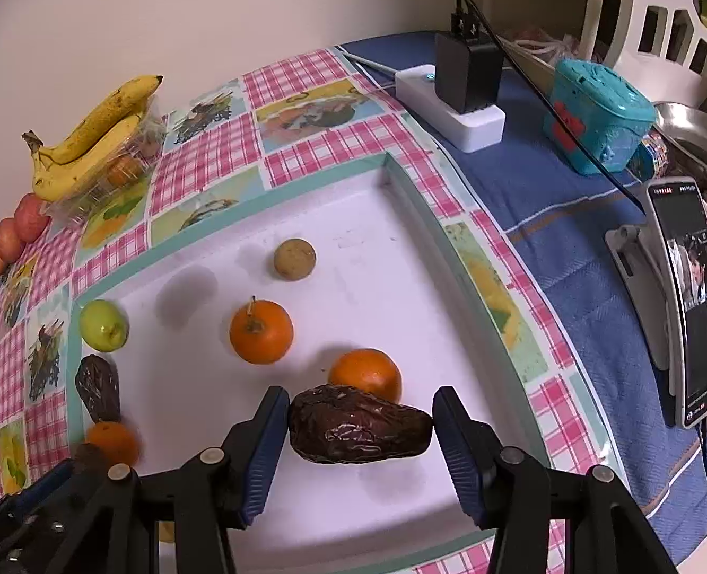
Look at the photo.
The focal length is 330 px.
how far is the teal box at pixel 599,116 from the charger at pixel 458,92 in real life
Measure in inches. Roughly 4.5 inches
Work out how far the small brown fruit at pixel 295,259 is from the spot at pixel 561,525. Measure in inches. Roughly 8.7 inches
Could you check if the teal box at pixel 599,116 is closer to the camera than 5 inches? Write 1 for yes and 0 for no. 0
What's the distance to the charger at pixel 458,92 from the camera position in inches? Roughly 8.4 inches
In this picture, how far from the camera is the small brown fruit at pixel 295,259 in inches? Roughly 7.4 inches
